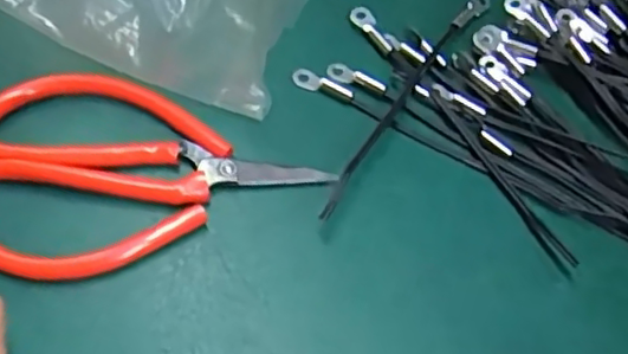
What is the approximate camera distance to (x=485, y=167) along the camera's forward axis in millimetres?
250

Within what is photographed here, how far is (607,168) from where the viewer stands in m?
0.248

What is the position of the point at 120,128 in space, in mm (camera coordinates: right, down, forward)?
(-67, -17, 253)

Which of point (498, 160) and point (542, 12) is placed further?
point (542, 12)

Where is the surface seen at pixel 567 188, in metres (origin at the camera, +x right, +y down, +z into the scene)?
(0.087, 0.004, 0.246)

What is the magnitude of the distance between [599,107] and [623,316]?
7.8cm

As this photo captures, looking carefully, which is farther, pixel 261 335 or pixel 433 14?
pixel 433 14

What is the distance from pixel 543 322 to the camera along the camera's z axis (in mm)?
224

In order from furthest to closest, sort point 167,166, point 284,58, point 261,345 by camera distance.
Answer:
1. point 284,58
2. point 167,166
3. point 261,345

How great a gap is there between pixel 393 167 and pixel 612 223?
0.249ft

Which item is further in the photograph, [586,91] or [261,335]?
[586,91]

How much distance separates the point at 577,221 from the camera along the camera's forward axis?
0.791 ft

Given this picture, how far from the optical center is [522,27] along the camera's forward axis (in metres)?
0.276

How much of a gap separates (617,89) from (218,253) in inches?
6.07

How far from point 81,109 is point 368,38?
109 millimetres

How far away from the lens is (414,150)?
255 mm

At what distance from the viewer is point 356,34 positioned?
0.913 ft

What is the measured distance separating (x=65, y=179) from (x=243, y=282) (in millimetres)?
66

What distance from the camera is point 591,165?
0.816ft

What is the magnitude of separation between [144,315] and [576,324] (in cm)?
13.2

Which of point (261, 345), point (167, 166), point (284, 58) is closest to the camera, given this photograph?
point (261, 345)

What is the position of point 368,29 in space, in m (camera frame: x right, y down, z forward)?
(0.021, -0.057, 0.278)

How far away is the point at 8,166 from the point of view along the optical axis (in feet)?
0.761
